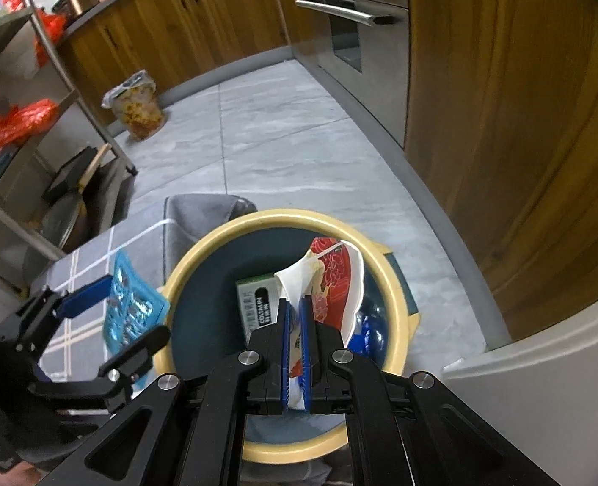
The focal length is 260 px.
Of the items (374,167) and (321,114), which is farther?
(321,114)

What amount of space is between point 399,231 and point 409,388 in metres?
0.527

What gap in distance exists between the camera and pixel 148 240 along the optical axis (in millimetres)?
358

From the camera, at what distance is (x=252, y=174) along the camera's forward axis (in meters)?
0.732

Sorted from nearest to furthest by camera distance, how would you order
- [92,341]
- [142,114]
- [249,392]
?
[249,392]
[92,341]
[142,114]

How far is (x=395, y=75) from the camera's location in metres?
0.402

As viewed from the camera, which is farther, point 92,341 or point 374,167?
point 374,167

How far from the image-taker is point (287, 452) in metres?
0.165

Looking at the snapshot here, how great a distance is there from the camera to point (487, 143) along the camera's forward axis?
0.258 metres

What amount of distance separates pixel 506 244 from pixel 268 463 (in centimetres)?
38.6

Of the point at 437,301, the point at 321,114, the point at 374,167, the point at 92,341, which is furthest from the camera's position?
the point at 321,114

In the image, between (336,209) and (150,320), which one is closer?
(150,320)

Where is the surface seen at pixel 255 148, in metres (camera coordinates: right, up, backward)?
(-0.139, 0.305, -0.795)

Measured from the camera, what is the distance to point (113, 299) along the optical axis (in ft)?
0.522

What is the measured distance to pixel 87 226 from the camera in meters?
0.573

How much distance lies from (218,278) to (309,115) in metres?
0.729

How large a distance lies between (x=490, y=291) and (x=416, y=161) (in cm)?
29.1

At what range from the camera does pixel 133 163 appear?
959mm

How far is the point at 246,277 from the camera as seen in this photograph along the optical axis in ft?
1.170

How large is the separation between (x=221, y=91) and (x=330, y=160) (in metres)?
0.836

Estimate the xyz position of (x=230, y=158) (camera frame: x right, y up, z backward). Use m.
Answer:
(-0.223, 0.273, -0.797)

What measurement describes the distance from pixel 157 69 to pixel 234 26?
1.518 ft

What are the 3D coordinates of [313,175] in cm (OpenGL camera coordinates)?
(3.9, 17.9, -68.0)
